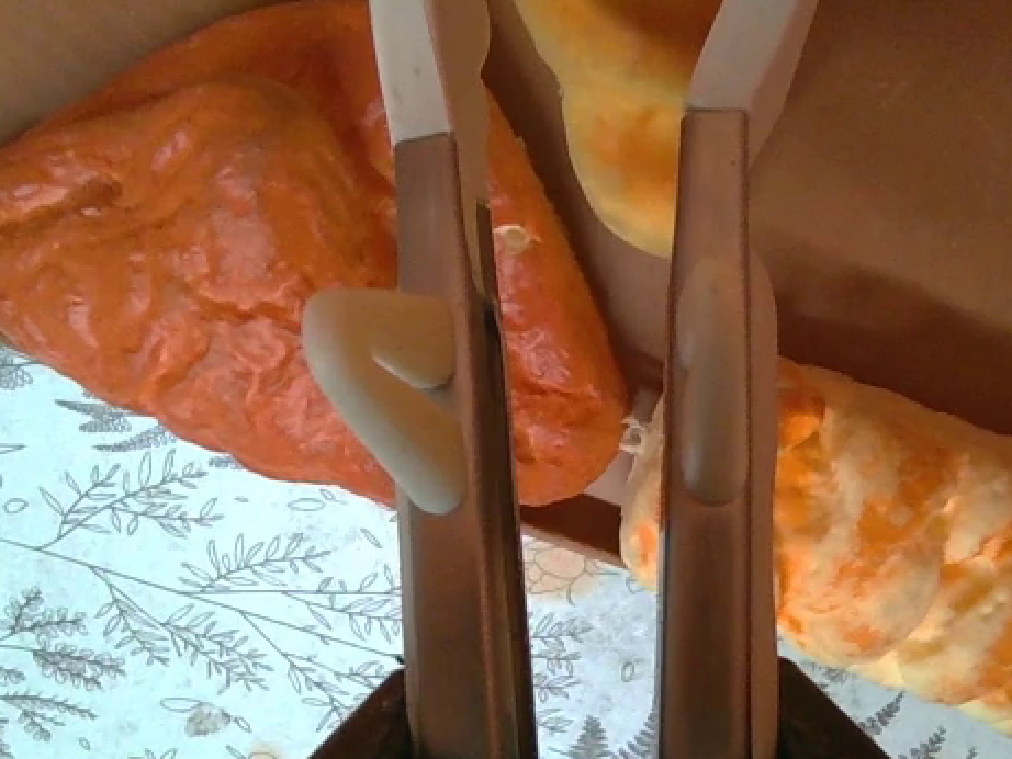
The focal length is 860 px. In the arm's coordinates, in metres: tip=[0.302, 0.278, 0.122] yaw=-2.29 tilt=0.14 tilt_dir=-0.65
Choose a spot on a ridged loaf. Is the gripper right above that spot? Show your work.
Ridged loaf: at (920, 531)
Spot straight below the gripper: (588, 439)
Offset right in the image ~ 0.063 m
Offset up in the image ~ -0.013 m
Image right, in the arm's axes = (cos(yaw), sin(yaw)) = (cos(-2.29), sin(-2.29)) = (-0.659, -0.752)
Image up, in the arm's axes = (-sin(yaw), cos(yaw)) = (0.752, -0.659)
Move = offset right * image right + offset up * image up = 0.063 * (-0.659, -0.752) + (-0.013) * (0.752, -0.659) = (-0.051, -0.039) m
New position = tip + move = (0.302, 0.278) + (-0.051, -0.039) = (0.251, 0.239) m
Distance to move = sqrt((-0.051)**2 + (-0.039)**2) = 0.064 m
Lined up (within 0.02 m)? 0.064 >= 0.02, so no
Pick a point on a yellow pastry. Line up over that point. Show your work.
Yellow pastry: at (613, 104)
Spot straight below the gripper: (588, 439)
Offset right in the image ~ 0.005 m
Offset up in the image ~ 0.066 m
Image right, in the arm's axes = (cos(yaw), sin(yaw)) = (cos(-2.29), sin(-2.29)) = (-0.659, -0.752)
Image up, in the arm's axes = (-sin(yaw), cos(yaw)) = (0.752, -0.659)
Move = offset right * image right + offset up * image up = 0.005 * (-0.659, -0.752) + 0.066 * (0.752, -0.659) = (0.046, -0.047) m
New position = tip + move = (0.302, 0.278) + (0.046, -0.047) = (0.348, 0.231) m
Distance to move = sqrt(0.046**2 + (-0.047)**2) = 0.066 m
Lined up to begin with (within 0.02 m)? 0.066 >= 0.02, so no
